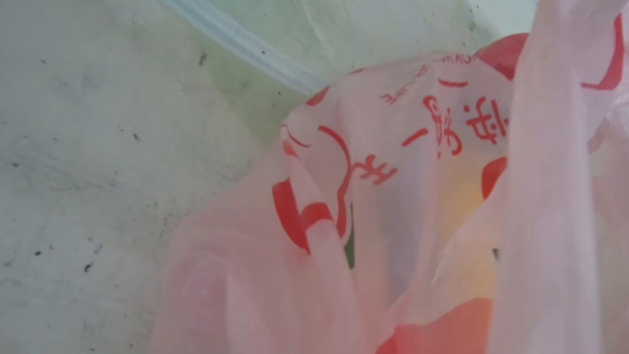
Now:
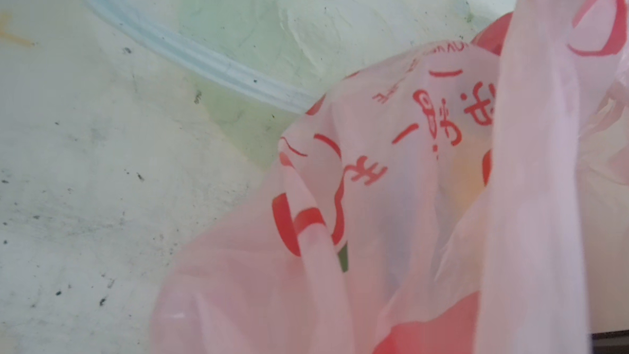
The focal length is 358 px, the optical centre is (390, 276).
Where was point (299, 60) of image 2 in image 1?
[309, 39]
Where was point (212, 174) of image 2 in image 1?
[213, 145]
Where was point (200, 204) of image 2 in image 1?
[199, 175]
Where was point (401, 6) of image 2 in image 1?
[411, 2]
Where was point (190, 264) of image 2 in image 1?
[188, 238]
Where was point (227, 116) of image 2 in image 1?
[233, 85]
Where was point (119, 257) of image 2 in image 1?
[108, 221]
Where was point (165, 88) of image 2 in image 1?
[168, 44]
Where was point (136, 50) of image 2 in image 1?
out of view
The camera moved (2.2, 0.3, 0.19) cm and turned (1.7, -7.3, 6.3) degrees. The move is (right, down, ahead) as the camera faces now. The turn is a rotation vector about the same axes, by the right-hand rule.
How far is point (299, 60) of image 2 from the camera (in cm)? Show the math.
In image 1: (309, 39)
Lens distortion: small, but non-square pixels can throw off triangulation
Depth ≈ 22.5 cm
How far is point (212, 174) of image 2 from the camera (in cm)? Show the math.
In image 1: (213, 145)
Lens distortion: small, but non-square pixels can throw off triangulation
Depth ≈ 18.0 cm
